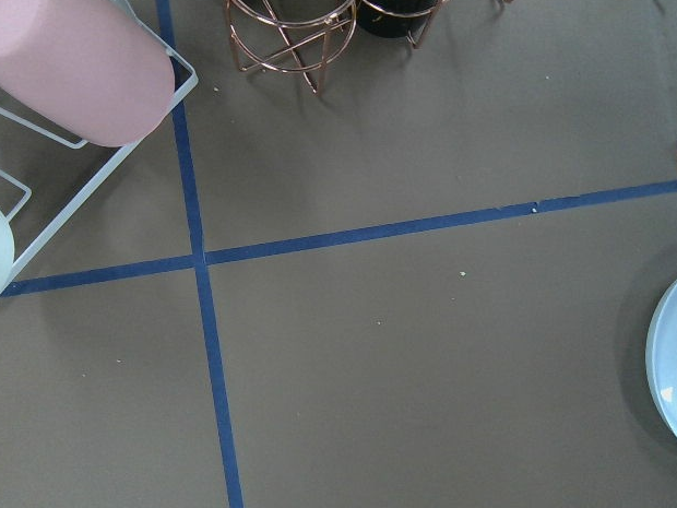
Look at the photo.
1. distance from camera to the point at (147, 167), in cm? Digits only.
37.6
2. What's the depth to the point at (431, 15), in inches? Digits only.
14.2
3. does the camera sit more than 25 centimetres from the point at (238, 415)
Yes
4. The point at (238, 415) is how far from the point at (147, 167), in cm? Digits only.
19.5
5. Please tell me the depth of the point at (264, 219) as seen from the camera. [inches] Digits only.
15.0
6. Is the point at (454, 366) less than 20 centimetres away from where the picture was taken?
No
